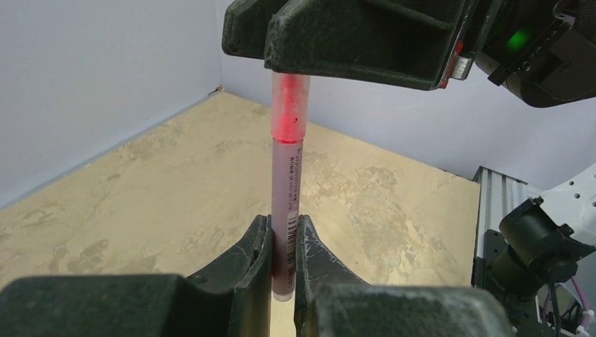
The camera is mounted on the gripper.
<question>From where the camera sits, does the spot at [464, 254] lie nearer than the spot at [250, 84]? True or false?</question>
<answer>True</answer>
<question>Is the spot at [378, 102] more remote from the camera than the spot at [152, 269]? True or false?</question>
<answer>True</answer>
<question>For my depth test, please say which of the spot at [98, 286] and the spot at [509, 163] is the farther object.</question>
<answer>The spot at [509, 163]</answer>
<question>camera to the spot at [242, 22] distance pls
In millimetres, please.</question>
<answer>79 mm</answer>
